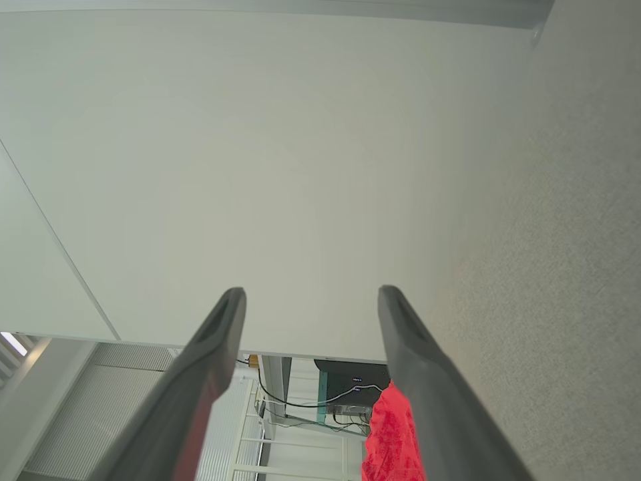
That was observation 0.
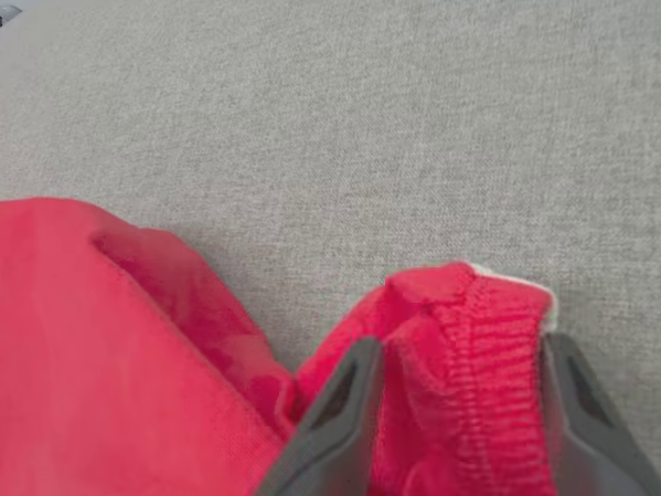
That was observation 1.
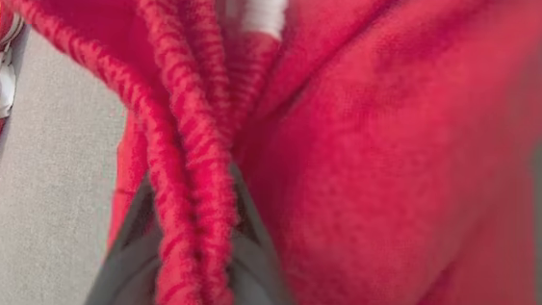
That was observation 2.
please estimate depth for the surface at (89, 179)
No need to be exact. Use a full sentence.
The camera is separated from the surface at (89, 179) by 281 mm.

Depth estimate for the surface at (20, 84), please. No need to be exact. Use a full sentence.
Looking through the camera, the surface at (20, 84) is about 426 mm away.

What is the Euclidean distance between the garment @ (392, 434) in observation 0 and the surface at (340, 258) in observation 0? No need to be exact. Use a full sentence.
Going straight from the garment @ (392, 434) in observation 0 to the surface at (340, 258) in observation 0 covers 342 mm.

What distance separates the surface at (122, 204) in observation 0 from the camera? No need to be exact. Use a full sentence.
Along the camera's viewing axis, the surface at (122, 204) in observation 0 is 645 mm out.

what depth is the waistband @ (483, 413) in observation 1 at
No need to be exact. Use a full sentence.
The picture puts the waistband @ (483, 413) in observation 1 at a depth of 103 mm.

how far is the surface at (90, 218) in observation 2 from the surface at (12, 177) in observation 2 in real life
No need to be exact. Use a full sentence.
The Euclidean distance from the surface at (12, 177) in observation 2 to the surface at (90, 218) in observation 2 measures 160 mm.

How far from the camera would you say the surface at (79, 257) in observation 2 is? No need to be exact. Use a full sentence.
The surface at (79, 257) in observation 2 has a depth from the camera of 272 mm.

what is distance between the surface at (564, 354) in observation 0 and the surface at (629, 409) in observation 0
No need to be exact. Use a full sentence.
The surface at (564, 354) in observation 0 and the surface at (629, 409) in observation 0 sit about 51 mm from each other.

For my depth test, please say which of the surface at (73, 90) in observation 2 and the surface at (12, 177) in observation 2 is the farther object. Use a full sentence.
Of the surface at (73, 90) in observation 2 and the surface at (12, 177) in observation 2, the camera is farther from the surface at (12, 177) in observation 2.

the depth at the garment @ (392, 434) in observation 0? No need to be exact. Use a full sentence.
The distance from the camera to the garment @ (392, 434) in observation 0 is 506 mm.

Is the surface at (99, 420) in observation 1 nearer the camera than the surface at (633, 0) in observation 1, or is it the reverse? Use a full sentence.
Of the two, the surface at (99, 420) in observation 1 and the surface at (633, 0) in observation 1, the one nearest the camera is the surface at (633, 0) in observation 1.

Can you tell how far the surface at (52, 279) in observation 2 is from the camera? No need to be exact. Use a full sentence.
The surface at (52, 279) in observation 2 sits 291 mm from the camera.

